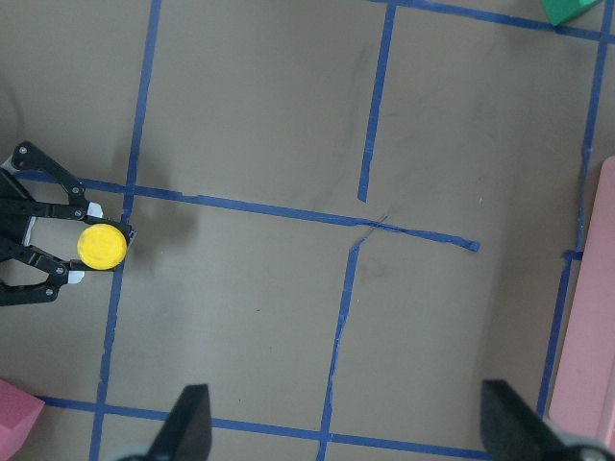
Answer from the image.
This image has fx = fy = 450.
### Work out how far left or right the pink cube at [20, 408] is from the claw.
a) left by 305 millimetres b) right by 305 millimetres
a

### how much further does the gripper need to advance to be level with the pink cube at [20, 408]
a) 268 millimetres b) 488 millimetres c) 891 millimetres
a

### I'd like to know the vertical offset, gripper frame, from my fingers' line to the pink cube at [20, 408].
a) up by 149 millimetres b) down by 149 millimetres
b

